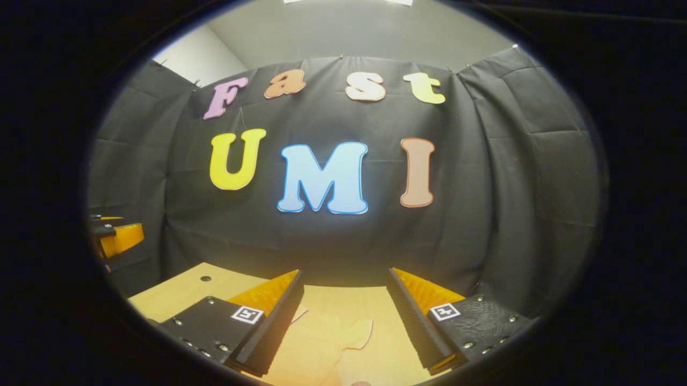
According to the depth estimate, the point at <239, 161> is 72.3 cm from the camera.
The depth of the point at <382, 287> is 63.2 cm.
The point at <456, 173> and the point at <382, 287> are 64.3 cm apart.
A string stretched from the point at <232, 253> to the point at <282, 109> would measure 86.4 cm.
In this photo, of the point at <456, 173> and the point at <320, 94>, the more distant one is the point at <320, 94>.
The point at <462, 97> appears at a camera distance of 67.1 cm.
